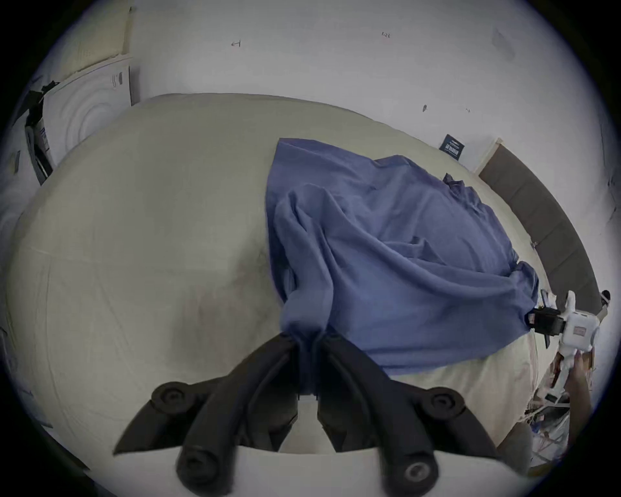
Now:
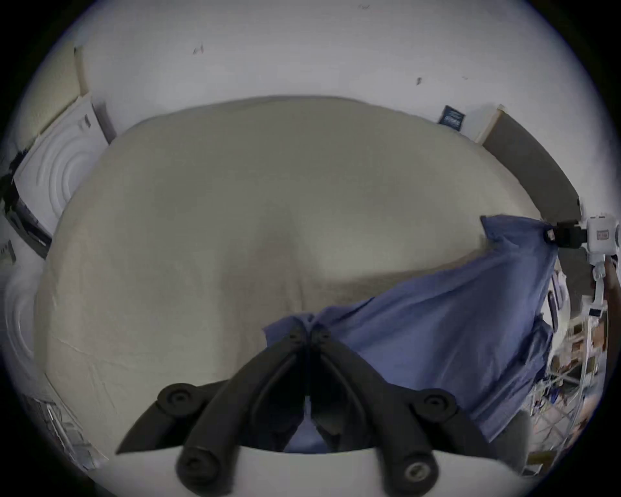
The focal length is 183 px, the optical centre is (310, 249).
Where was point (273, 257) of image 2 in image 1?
[271, 180]
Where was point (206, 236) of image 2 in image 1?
[211, 160]
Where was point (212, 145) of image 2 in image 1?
[233, 114]
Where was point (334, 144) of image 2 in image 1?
[341, 133]
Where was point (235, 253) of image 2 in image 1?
[235, 173]
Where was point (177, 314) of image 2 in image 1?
[157, 210]
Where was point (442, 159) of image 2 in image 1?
[437, 168]
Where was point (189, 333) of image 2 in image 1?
[161, 226]
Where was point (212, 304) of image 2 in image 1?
[197, 205]
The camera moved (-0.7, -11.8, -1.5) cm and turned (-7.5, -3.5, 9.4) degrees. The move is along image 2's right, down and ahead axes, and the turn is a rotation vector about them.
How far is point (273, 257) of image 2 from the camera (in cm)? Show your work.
Same point in image 1: (271, 180)
Lens distortion: small
Corrected for the turn = (271, 180) rotated by (7.5, 3.5, -9.4) degrees = (267, 159)
Parallax in y = 159 - 257 = -98 px
Pixels from centre = 159 - 249 = -90 px
Depth = (focal length · move down - pixels from centre · move ahead) / parallax = (183 · (-11.8) - (-90) · (-1.5)) / (-98) = (-2159.4 - 135) / (-98) = -2294.4 / (-98) = 23.4 cm
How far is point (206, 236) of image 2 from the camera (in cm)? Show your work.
Same point in image 1: (211, 160)
Lens distortion: too large to triangulate
Estimated depth ≈ 23.2 cm
